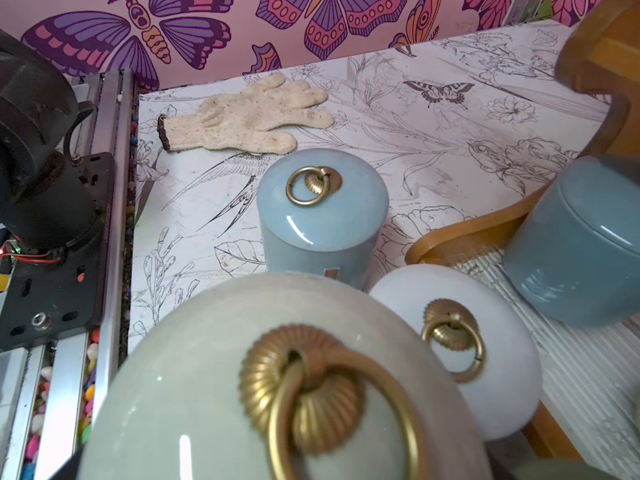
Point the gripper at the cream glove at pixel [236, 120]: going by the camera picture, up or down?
Up.
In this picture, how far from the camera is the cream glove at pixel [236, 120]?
Approx. 0.377 m.
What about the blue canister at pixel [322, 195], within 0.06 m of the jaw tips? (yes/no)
No.
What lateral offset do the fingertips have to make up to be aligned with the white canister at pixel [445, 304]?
Right: 0.075 m.
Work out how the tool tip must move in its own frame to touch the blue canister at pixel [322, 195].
Right: 0.022 m, up: 0.026 m, forward: 0.100 m.
